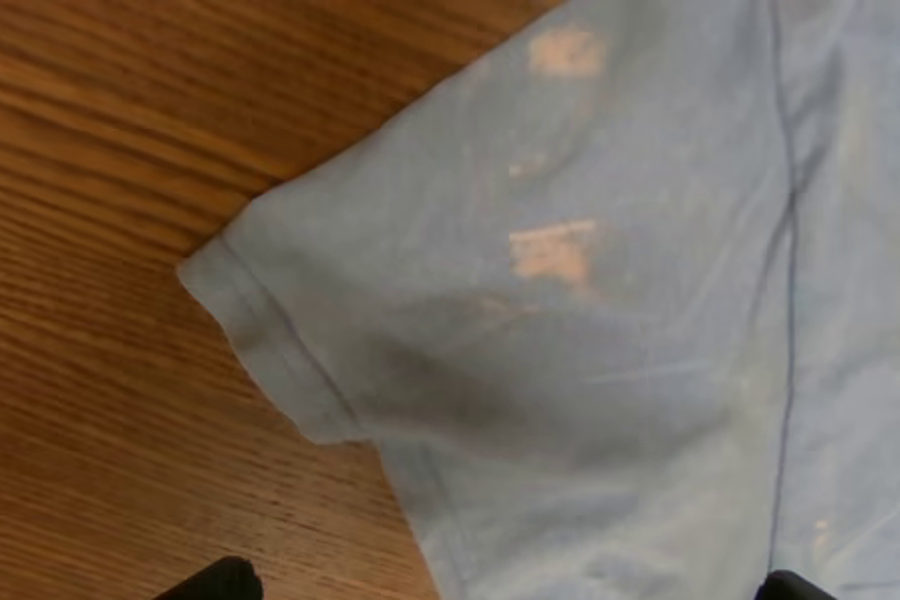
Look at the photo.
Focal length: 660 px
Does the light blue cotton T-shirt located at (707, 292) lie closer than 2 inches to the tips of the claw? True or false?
False

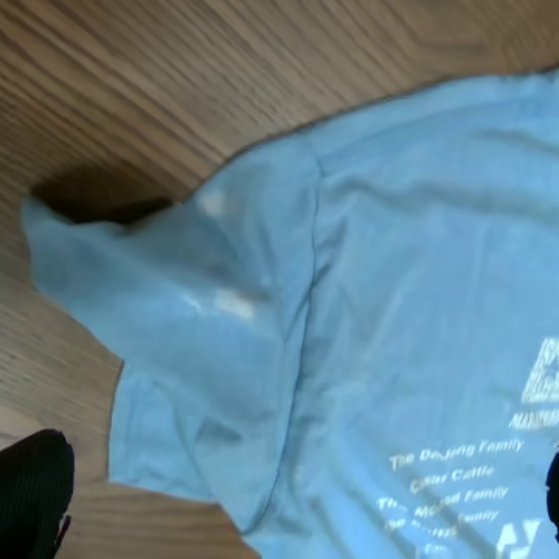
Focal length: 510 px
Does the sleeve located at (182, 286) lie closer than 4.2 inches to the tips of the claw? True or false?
False

